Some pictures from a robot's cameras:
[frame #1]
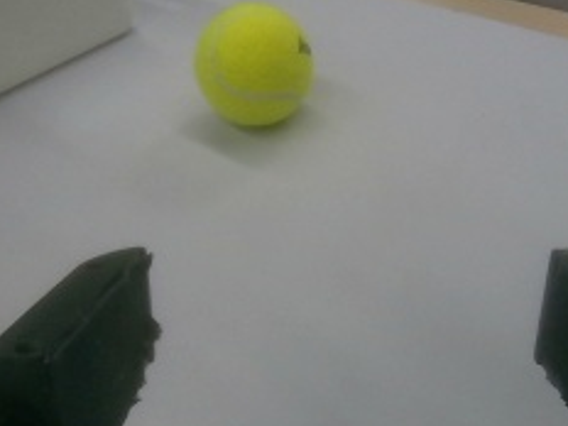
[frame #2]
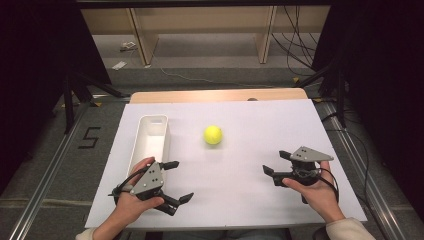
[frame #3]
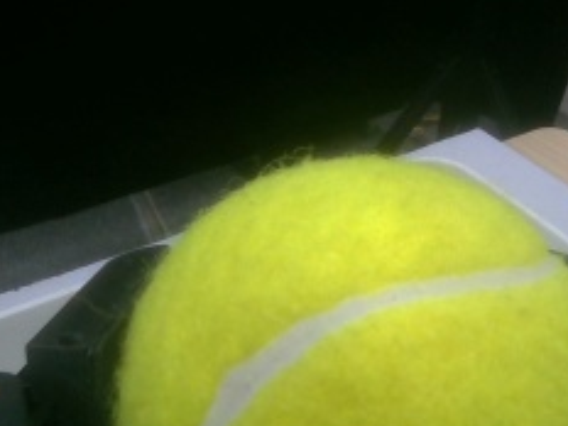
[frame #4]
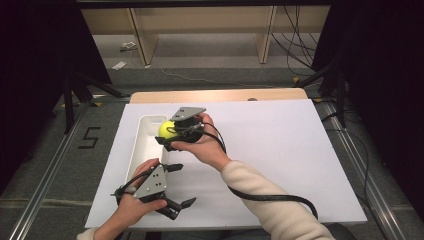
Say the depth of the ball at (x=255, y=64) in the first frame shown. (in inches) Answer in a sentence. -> From the lens, the ball at (x=255, y=64) in the first frame shown is about 11.0 inches away.
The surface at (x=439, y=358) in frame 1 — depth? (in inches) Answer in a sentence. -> Relative to the camera, the surface at (x=439, y=358) in frame 1 sits at a depth of 8.0 inches.
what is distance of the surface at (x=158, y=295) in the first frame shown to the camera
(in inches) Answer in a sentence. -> By my estimate, the surface at (x=158, y=295) in the first frame shown is 9.2 inches from the camera.
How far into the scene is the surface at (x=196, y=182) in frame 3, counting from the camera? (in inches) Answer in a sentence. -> The distance between the lens and the surface at (x=196, y=182) in frame 3 is 61.7 inches.
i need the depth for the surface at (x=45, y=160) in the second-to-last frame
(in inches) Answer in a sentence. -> The z-distance from the camera to the surface at (x=45, y=160) in the second-to-last frame is 43.1 inches.
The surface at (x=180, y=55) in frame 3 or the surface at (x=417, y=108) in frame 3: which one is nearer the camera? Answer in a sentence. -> Weighing the surface at (x=180, y=55) in frame 3 against the surface at (x=417, y=108) in frame 3 for camera distance, the nearer is the surface at (x=180, y=55) in frame 3.
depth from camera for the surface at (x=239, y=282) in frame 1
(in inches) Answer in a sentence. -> The range from the camera to the surface at (x=239, y=282) in frame 1 is 9.3 inches.
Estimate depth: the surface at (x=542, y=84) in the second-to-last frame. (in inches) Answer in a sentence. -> The distance between the lens and the surface at (x=542, y=84) in the second-to-last frame is 52.4 inches.
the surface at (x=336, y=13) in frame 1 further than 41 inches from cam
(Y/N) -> N
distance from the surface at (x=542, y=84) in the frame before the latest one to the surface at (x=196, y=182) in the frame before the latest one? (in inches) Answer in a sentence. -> The surface at (x=196, y=182) in the frame before the latest one lies at a distance from the surface at (x=542, y=84) in the frame before the latest one of about 37.8 inches.
